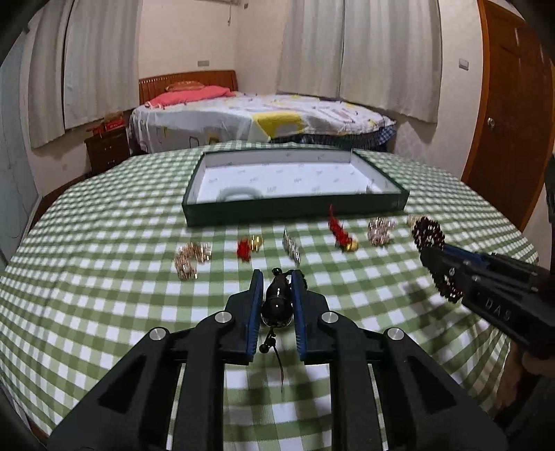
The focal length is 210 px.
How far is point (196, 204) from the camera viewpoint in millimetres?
239

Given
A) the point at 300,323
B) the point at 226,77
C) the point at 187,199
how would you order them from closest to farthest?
the point at 300,323, the point at 187,199, the point at 226,77

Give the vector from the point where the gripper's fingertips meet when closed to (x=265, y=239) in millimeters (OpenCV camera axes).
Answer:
(-14, -17, 117)

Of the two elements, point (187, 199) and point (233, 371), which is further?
point (187, 199)

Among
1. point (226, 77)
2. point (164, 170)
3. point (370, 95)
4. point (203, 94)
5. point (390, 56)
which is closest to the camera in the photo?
point (164, 170)

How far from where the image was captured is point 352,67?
1.415m

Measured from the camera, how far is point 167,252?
220mm

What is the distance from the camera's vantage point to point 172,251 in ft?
0.726

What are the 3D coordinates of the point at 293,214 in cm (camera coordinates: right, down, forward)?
(2.1, -1.2, 27.4)

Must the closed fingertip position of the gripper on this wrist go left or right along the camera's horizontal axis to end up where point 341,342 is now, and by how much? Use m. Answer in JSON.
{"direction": "right", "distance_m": 0.022}

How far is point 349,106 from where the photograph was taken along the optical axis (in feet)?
4.651

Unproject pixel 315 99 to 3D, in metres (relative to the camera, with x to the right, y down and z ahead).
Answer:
(0.346, -1.151, 1.712)

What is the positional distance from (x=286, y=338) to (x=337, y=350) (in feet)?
0.332

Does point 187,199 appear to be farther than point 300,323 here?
Yes

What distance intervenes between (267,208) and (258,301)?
17.6cm

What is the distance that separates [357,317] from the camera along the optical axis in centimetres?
16.4

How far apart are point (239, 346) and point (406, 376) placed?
0.058 m

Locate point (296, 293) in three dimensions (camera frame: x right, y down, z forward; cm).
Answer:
(0.9, 3.3, 9.8)

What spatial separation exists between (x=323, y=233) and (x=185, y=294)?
0.171 meters

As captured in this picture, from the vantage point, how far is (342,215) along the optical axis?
0.292 meters

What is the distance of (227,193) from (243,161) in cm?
13.5

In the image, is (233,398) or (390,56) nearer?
(233,398)

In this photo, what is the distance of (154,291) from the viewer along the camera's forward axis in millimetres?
175

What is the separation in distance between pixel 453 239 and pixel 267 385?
1.075ft

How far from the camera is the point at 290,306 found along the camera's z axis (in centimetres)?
11.2

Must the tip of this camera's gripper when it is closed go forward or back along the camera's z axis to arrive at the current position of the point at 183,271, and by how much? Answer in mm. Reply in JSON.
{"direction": "forward", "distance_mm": 64}

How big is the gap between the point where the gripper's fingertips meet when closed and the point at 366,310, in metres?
0.098
